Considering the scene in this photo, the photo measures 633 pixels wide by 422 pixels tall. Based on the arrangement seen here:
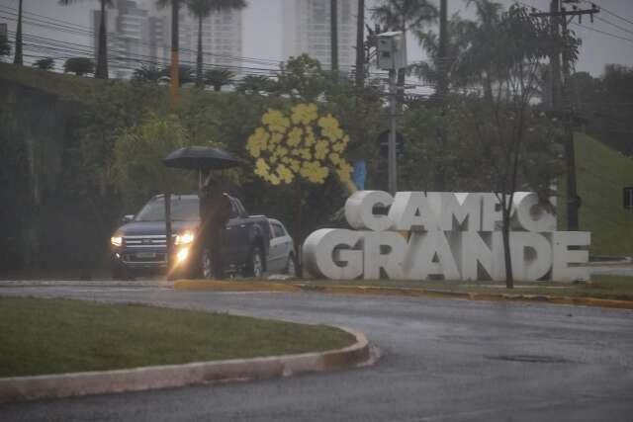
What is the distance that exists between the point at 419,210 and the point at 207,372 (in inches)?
744

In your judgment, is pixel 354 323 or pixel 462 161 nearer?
pixel 354 323

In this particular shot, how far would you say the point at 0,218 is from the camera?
4894cm

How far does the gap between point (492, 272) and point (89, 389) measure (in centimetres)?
2138

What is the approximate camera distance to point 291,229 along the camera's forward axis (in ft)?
174

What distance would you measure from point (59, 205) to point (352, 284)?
28977 millimetres

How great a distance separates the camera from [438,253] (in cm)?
3031

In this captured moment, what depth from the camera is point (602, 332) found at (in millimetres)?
16750

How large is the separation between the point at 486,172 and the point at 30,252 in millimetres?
19265

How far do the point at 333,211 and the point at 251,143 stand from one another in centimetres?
2027

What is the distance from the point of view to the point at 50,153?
5134 centimetres

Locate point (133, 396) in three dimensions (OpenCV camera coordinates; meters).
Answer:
(-1.37, 1.39, 10.38)

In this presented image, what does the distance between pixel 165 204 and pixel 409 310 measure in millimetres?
10468

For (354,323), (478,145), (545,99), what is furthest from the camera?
(545,99)

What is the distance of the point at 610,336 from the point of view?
16219mm

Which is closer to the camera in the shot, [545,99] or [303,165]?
[303,165]

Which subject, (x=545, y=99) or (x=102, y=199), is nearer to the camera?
(x=102, y=199)

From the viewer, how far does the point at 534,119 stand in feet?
208

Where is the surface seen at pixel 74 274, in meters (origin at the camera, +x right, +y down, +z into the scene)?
(-8.31, 2.18, 47.84)

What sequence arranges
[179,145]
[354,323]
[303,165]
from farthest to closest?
[179,145]
[303,165]
[354,323]

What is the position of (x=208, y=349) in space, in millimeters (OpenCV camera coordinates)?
(-971, 1242, 12484)

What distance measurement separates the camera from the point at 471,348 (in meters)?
14.5

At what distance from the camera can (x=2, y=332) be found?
40.7ft
